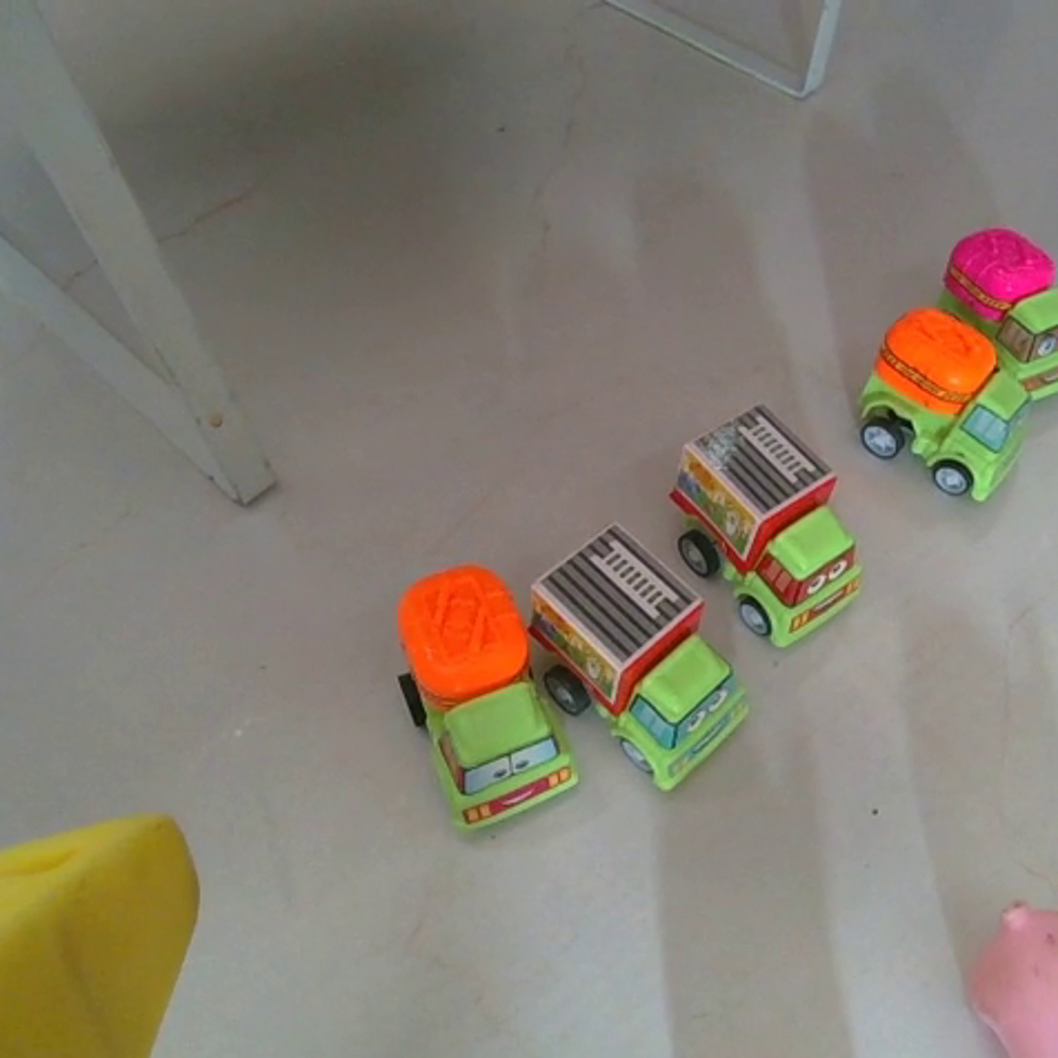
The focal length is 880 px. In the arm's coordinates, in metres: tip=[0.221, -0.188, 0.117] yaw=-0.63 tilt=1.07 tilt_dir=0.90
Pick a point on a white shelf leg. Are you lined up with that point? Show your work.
White shelf leg: pixel (123, 290)
Where the gripper would land if lowered vertically: (594, 998)
Error right in the picture ≈ -0.102 m
Error up in the picture ≈ 0.119 m
Picture right, in the arm's axes = (cos(yaw), sin(yaw)) = (cos(-0.63), sin(-0.63)) = (0.808, -0.589)
Picture up, in the arm's axes = (-sin(yaw), cos(yaw)) = (0.589, 0.808)
Move = error right * picture right + error up * picture up = -0.102 * (0.808, -0.589) + 0.119 * (0.589, 0.808) = (-0.012, 0.156) m
New position = tip + move = (0.221, -0.188) + (-0.012, 0.156) = (0.209, -0.032) m
Length of the move = sqrt((-0.012)^2 + 0.156^2) = 0.156 m
Lined up (within 0.02 m)? 0.156 >= 0.02, so no
